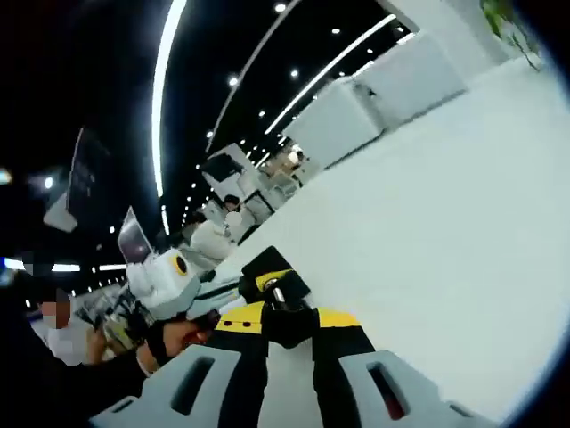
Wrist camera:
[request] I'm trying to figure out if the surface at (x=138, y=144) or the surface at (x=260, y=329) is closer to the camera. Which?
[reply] the surface at (x=260, y=329)
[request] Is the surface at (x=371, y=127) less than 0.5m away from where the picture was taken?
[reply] no
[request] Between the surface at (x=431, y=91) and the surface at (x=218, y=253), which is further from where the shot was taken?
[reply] the surface at (x=218, y=253)
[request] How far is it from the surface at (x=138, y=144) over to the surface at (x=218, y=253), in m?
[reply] 2.479m
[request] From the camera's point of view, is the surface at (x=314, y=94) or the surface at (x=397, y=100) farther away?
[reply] the surface at (x=314, y=94)
